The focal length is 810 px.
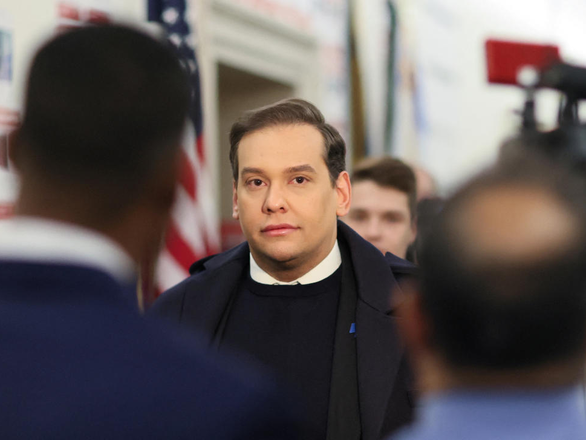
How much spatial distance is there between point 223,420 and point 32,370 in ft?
0.69

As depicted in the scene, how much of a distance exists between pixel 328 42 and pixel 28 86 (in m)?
4.89

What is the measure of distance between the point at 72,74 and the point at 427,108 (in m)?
6.46

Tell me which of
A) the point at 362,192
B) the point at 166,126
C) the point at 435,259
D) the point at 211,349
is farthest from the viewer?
the point at 362,192

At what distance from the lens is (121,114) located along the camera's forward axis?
95 cm

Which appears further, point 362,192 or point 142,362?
point 362,192

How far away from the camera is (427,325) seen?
0.83 m

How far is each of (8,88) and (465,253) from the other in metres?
2.78

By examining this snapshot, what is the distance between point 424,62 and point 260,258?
538 cm

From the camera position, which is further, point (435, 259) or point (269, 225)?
point (269, 225)

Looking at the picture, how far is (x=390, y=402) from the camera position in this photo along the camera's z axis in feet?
6.38

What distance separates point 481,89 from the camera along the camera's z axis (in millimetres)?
8167

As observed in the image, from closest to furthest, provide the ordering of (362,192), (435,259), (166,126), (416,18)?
(435,259) < (166,126) < (362,192) < (416,18)

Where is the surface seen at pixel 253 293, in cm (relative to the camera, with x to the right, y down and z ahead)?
(-11, 20, 227)

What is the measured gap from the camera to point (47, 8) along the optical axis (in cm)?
350

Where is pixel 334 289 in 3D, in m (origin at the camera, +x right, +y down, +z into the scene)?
(0.12, 0.19, 2.24)

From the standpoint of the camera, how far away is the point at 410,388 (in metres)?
1.98

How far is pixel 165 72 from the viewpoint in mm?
983

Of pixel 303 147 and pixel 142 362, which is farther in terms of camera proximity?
pixel 303 147

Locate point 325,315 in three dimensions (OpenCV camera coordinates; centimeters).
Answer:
(9, 26, 218)

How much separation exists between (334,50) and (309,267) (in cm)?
377

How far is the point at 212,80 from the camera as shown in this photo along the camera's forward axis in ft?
15.0

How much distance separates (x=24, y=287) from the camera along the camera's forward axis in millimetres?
910
